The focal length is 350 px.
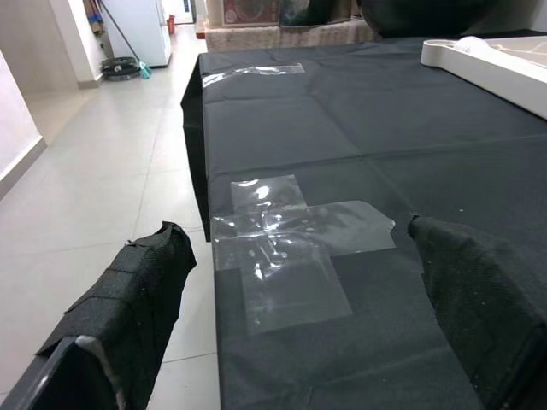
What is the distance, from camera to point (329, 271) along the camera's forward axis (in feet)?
0.76

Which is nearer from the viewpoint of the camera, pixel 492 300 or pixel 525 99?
pixel 492 300

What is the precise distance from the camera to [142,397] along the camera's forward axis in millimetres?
74

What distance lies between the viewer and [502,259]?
0.07 meters

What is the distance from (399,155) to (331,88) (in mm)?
231

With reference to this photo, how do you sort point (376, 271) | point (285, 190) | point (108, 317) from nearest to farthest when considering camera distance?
point (108, 317)
point (376, 271)
point (285, 190)

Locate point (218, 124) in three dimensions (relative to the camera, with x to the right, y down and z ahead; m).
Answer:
(-0.071, -0.104, 0.441)

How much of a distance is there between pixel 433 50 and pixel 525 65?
18.0cm

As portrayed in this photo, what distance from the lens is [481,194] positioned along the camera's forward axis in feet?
0.98

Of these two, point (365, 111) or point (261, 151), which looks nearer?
point (261, 151)

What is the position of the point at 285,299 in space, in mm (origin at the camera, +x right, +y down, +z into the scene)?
(6, 55, 211)

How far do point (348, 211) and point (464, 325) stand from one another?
0.683 ft

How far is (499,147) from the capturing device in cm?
37.1

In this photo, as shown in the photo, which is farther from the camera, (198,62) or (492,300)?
(198,62)

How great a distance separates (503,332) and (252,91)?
1.729 ft

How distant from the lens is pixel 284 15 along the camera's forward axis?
1.17 metres

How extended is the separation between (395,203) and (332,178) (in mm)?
64

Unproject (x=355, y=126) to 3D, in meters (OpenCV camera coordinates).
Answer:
(0.096, -0.097, 0.425)

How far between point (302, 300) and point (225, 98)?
390 millimetres

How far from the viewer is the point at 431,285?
9.4cm

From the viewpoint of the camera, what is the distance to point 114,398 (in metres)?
0.06

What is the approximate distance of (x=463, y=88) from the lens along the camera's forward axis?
0.53 m

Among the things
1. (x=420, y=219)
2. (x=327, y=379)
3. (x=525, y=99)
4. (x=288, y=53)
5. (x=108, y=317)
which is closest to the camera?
(x=108, y=317)
